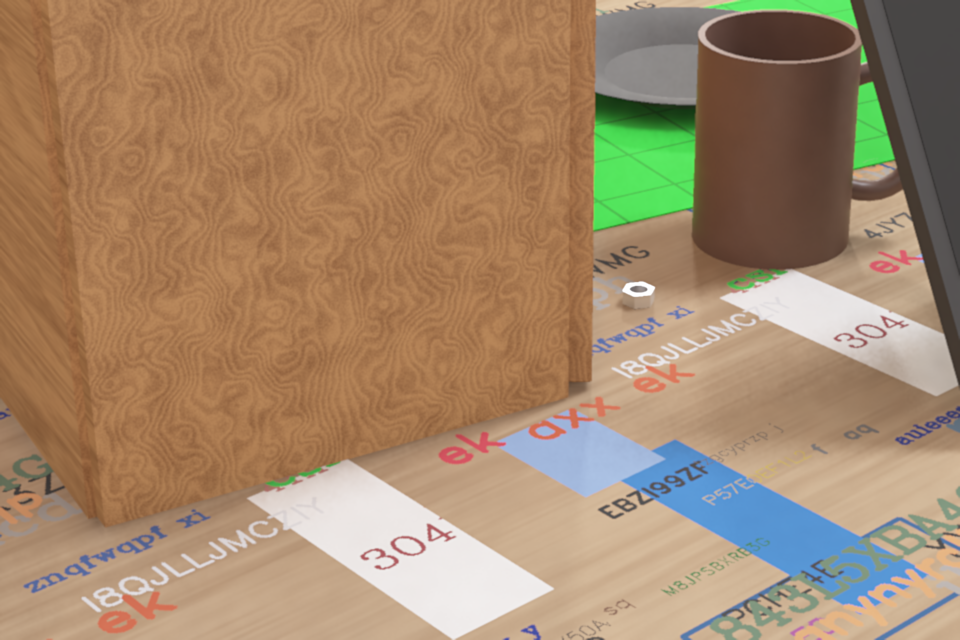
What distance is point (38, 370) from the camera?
2.705 ft

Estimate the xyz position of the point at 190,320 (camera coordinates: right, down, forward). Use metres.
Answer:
(-0.106, 0.000, 0.785)

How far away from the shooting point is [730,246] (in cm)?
100.0

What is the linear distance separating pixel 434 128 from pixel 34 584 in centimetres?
22.3

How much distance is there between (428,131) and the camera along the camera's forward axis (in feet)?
2.635

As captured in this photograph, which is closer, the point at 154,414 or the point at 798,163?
the point at 154,414

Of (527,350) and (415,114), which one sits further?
(527,350)

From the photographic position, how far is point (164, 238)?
2.515 feet

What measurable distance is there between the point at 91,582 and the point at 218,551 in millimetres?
48

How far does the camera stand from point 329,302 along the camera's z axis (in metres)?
0.812

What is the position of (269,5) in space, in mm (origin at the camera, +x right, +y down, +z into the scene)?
(-74, -110, 750)

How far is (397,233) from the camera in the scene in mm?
814

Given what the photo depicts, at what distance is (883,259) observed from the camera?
1.006 metres

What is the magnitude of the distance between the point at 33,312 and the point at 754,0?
665 millimetres

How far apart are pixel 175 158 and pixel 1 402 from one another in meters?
0.189

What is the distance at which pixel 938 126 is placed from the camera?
849 millimetres
